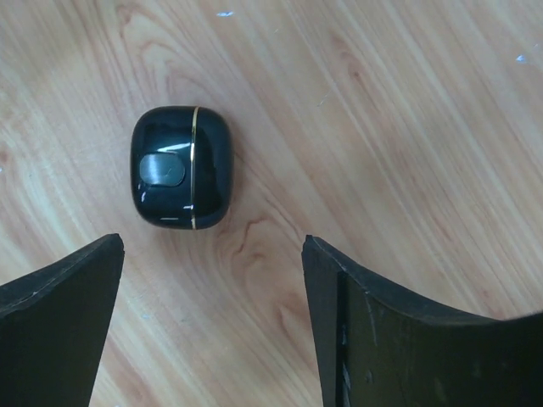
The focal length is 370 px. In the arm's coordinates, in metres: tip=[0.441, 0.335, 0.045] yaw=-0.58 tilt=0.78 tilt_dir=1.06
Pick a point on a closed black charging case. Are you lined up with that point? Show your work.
Closed black charging case: at (181, 167)
Spot straight below the gripper: (214, 232)
Error right in the picture ≈ -0.011 m
Error up in the picture ≈ 0.033 m
Picture right, in the arm's axes = (cos(yaw), sin(yaw)) = (cos(-0.58), sin(-0.58)) = (0.836, -0.548)
Picture up, in the arm's axes = (-sin(yaw), cos(yaw)) = (0.548, 0.836)
Move = error right * picture right + error up * picture up = -0.011 * (0.836, -0.548) + 0.033 * (0.548, 0.836) = (0.009, 0.034) m
New position = tip + move = (0.441, 0.335) + (0.009, 0.034) = (0.450, 0.369) m
Distance to move = sqrt(0.009^2 + 0.034^2) = 0.035 m
Lined up (within 0.02 m)? 0.035 >= 0.02, so no
